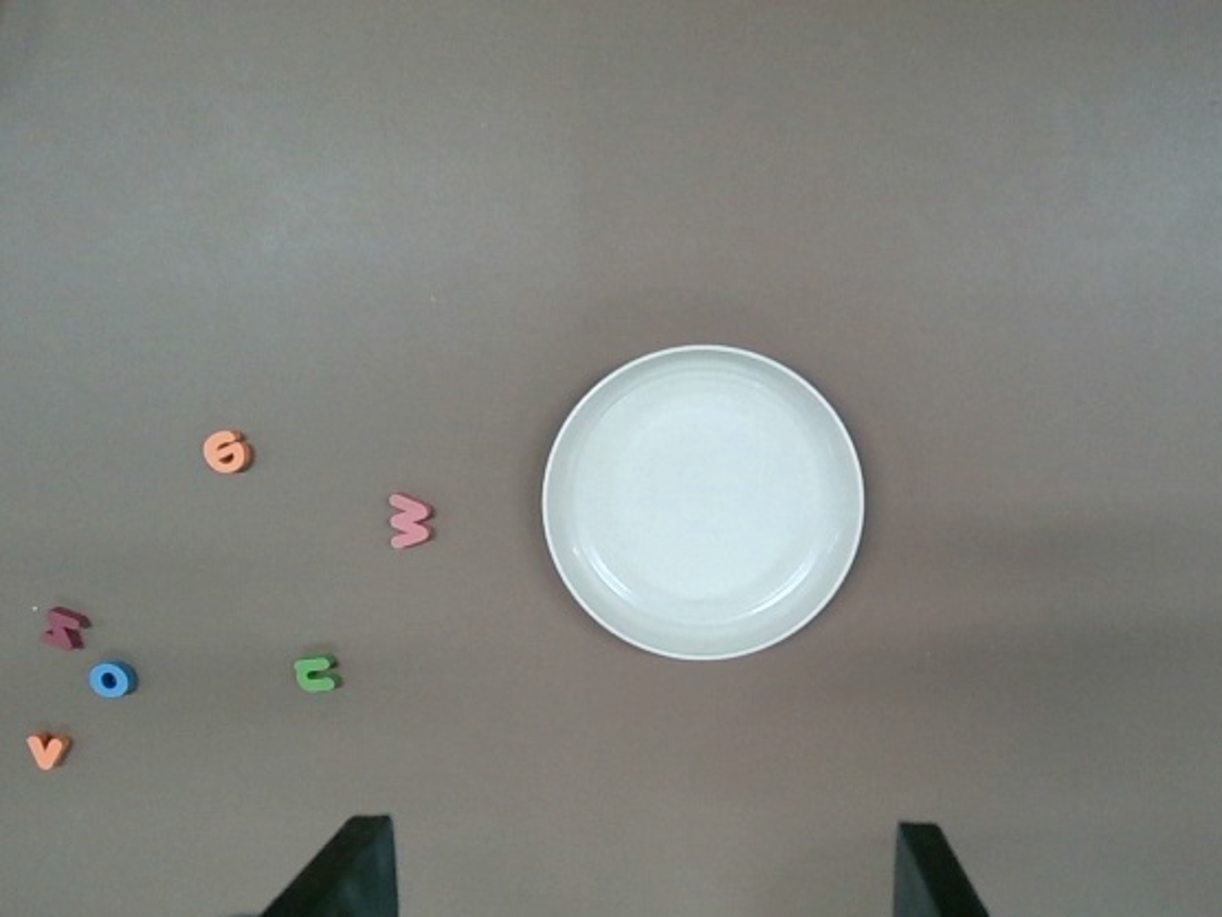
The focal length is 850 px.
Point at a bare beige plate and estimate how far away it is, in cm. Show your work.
Pixel: (704, 502)
Opposite edges: (541, 503), (864, 503)
Apparent span = 864 − 541 = 323 px
Actual span ≈ 20.1 cm
Distance = focal length × actual span / apparent span = 850 × 20.1 / 323 = 52.9 cm
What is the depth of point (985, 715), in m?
0.584
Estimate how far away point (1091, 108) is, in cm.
50.1
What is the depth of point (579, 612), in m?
0.567
